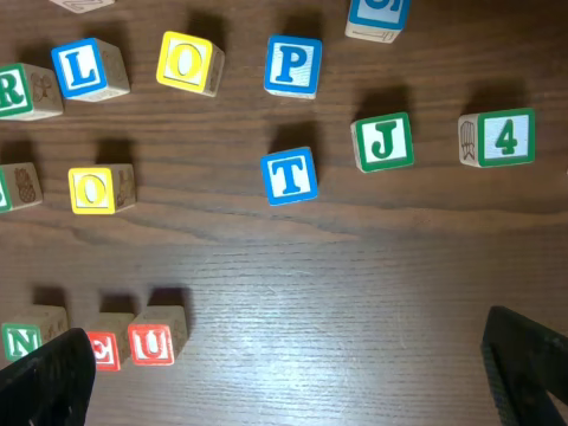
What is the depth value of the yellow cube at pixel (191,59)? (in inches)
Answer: 8.7 inches
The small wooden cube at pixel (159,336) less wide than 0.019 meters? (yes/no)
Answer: no
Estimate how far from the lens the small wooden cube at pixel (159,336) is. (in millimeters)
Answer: 259 millimeters
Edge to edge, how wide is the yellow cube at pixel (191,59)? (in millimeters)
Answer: 38 millimeters
